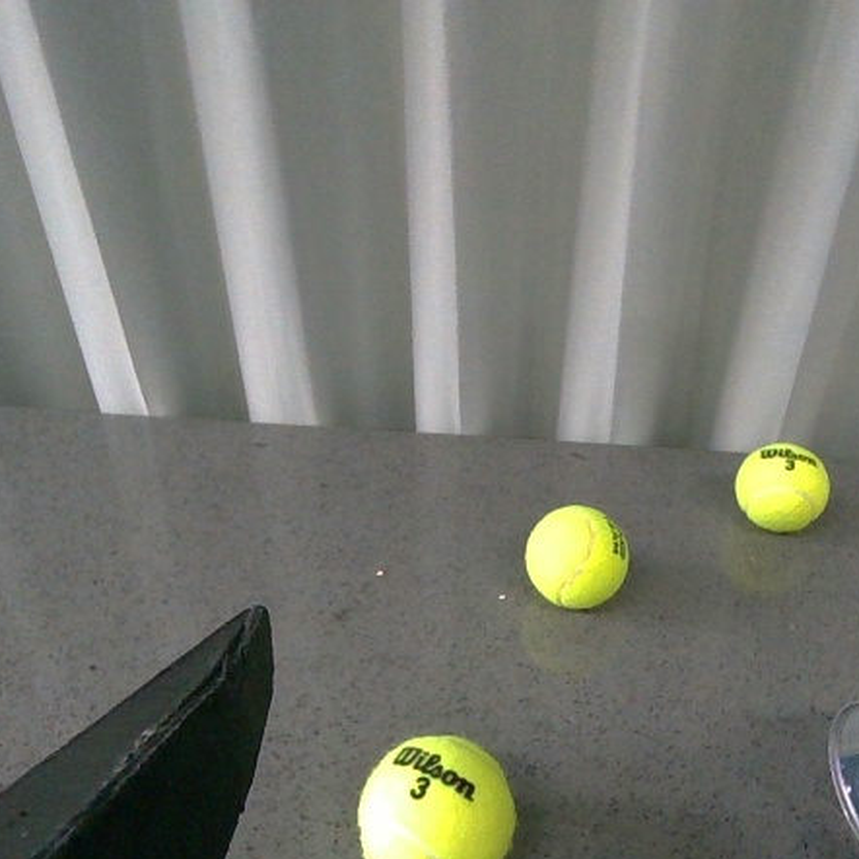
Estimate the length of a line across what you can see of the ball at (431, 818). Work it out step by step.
Actual span ≈ 6.5 cm
Edge pixels: (360, 824), (513, 813)
Span in pixels = √((513 - 360)² + (824 - 813)²) = 153 px
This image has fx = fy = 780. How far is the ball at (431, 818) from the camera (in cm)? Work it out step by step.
Distance = focal length × actual span / span in pixels = 780 × 6.5 / 153 = 33.1 cm
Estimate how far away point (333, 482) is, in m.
0.64
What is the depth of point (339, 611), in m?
0.50
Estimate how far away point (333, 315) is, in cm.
67.3
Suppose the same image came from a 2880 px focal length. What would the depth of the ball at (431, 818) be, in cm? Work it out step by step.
Distance = focal length × actual span / span in pixels = 2880 × 6.5 / 153 = 122.4 cm
